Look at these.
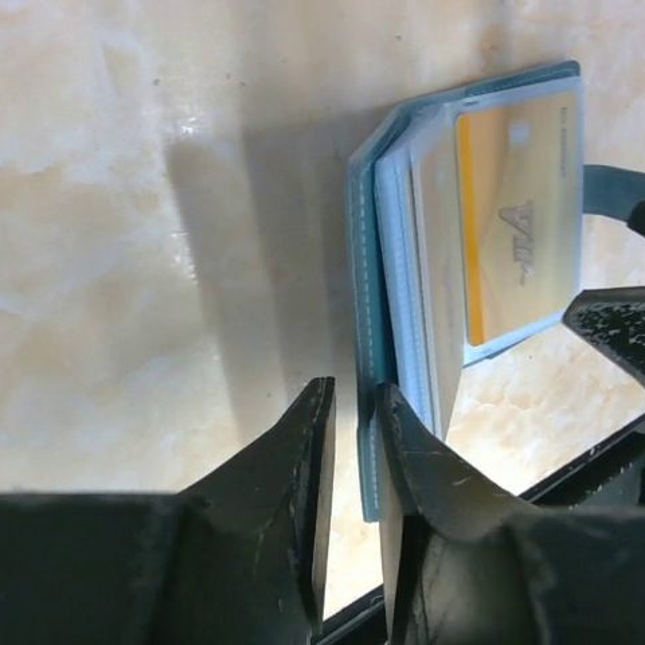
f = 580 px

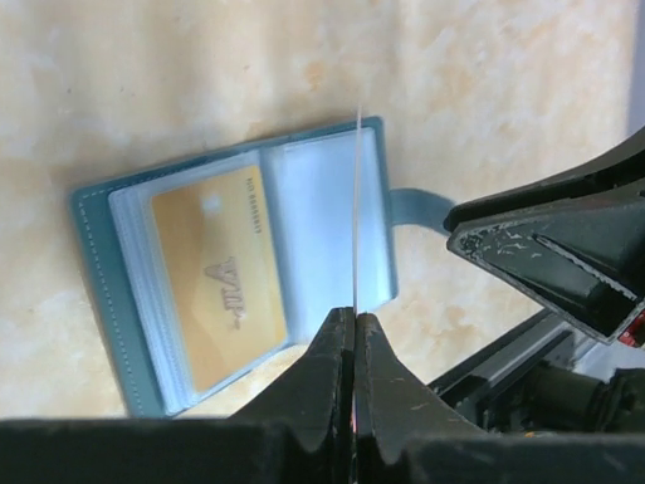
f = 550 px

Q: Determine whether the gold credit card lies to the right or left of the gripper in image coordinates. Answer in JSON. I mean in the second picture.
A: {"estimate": "left"}
